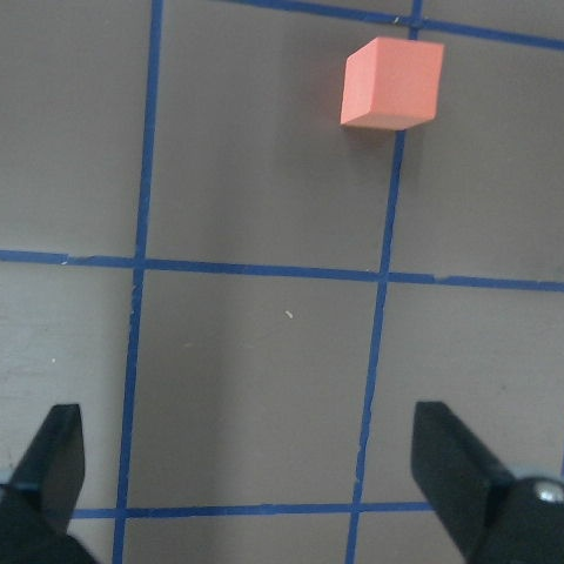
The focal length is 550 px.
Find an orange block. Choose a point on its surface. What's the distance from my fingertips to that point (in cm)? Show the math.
Where the fingertips would meet: pixel (246, 413), depth ≈ 15.9 cm
Orange block: pixel (391, 79), depth ≈ 45.8 cm
Forward = object depth - fingertip depth = 45.8 - 15.9 = 29.9 cm
Right of the fingertips ≈ 14.3 cm
Down from the fingertips ≈ -20.6 cm
Straight-line distance = √(forward² + right² + down²) = √(29.9² + 14.3² + (-20.6)²) = 39.0 cm
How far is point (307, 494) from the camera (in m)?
0.555
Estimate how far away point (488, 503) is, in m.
0.106
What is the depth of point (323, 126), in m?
0.515
